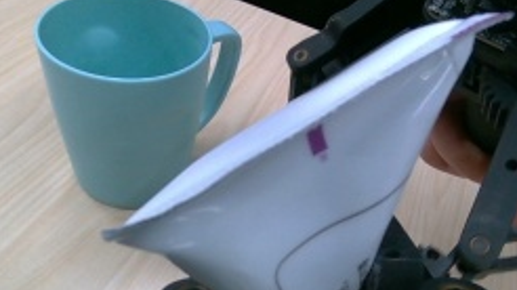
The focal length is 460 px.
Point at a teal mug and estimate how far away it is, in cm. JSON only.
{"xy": [125, 43], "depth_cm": 27.2}
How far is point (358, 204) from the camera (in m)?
0.066
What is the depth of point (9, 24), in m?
0.384
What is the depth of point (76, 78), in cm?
20.2
